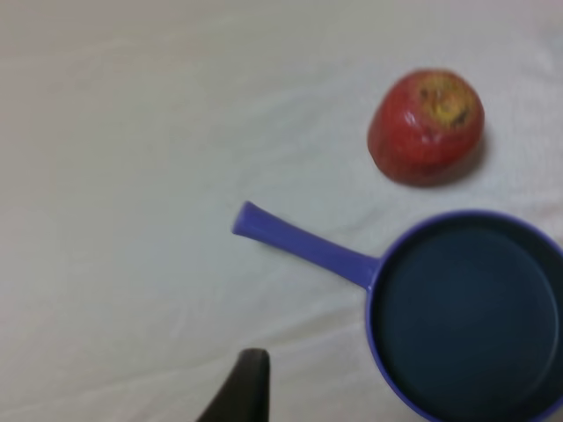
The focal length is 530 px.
Query: From this photo, how wide is the apple at column 427, row 127 (inches)? Format: JSON
Result: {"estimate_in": 3.2}
Query: What depth does the camera see the apple at column 427, row 127 at (inches)? Format: JSON
Result: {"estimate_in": 13.2}
Query: How much distance separates the camera from the pan at column 466, row 326 (inches)? Format: JSON
Result: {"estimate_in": 14.7}
